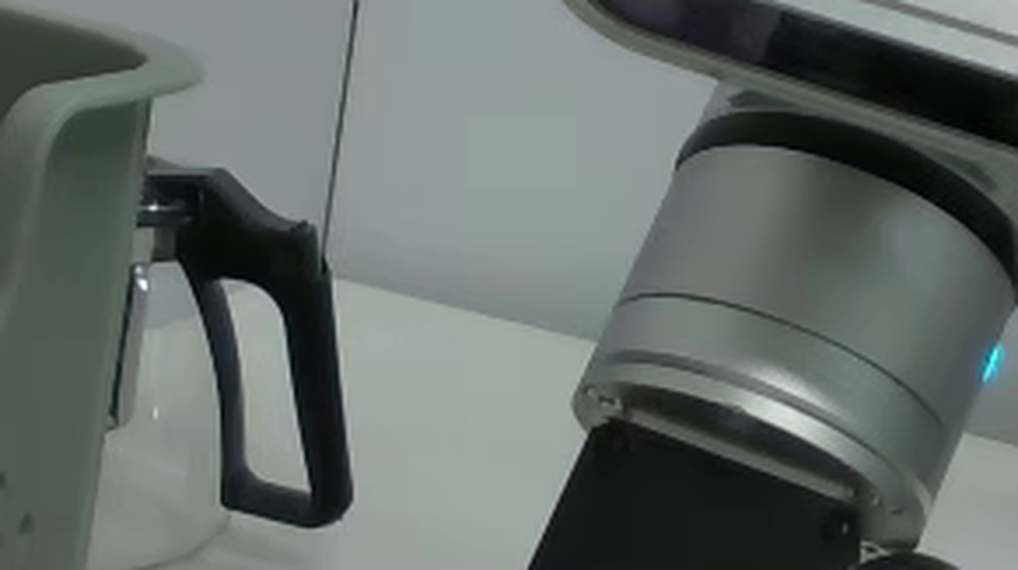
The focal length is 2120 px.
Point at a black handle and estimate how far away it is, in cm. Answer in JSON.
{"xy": [236, 239], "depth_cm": 61.9}
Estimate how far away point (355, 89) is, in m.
1.020
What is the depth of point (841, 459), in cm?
29.5
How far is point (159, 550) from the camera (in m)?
0.645
